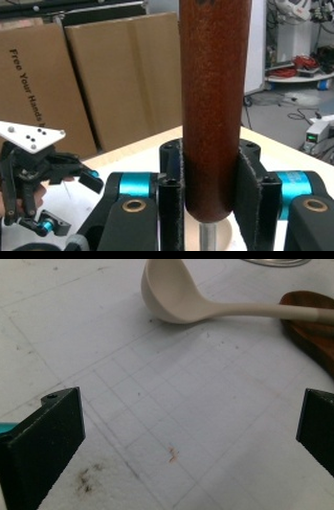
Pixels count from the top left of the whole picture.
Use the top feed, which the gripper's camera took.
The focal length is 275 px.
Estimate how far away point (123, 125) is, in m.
2.035
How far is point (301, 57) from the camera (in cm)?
284.7
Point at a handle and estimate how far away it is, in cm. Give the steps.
Location: (215, 95)
Endpoints: (183, 110), (241, 110)
Span in pixels = 241 - 183 = 58 px
True span ~ 1.8 cm
Depth = focal length * true span / span in pixels = 275 * 1.8 / 58 = 8.5 cm
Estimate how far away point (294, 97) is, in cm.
265.3
